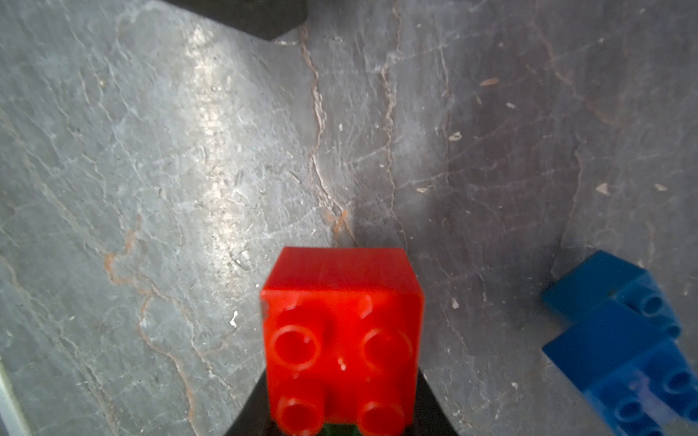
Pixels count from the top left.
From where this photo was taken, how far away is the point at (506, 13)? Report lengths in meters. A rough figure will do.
approximately 0.09 m
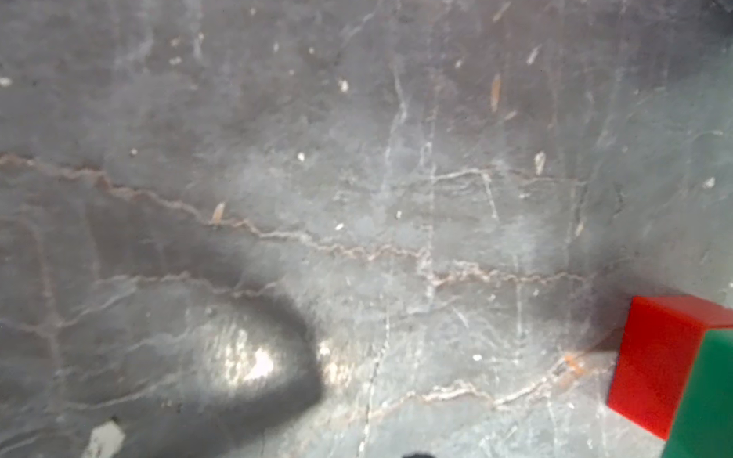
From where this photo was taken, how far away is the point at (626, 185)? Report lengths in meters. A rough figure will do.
approximately 0.15 m
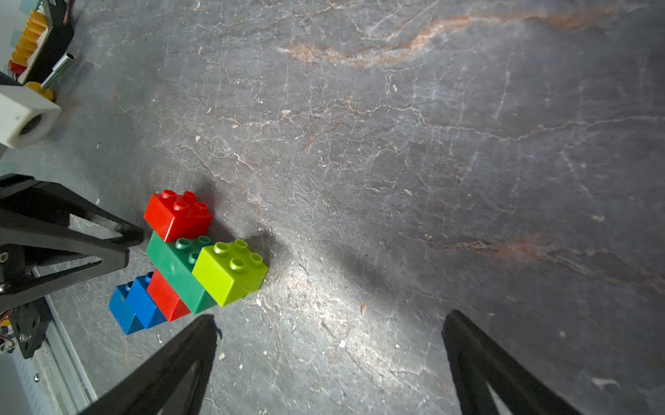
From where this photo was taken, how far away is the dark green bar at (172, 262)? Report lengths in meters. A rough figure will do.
approximately 0.16 m
